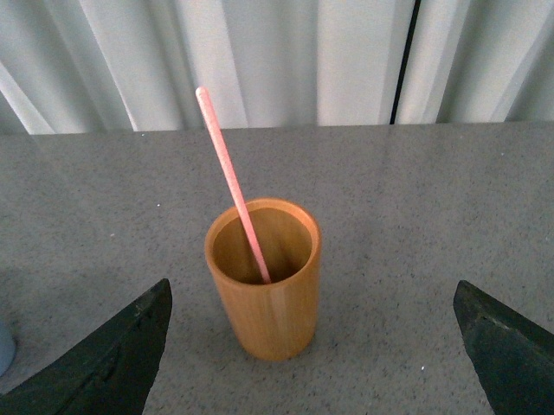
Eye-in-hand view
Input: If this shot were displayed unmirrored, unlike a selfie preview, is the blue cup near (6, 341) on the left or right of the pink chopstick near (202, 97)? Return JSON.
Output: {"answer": "left"}
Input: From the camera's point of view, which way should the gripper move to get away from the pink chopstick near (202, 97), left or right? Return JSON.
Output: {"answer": "right"}
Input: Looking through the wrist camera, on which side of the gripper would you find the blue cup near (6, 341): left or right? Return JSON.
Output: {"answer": "left"}
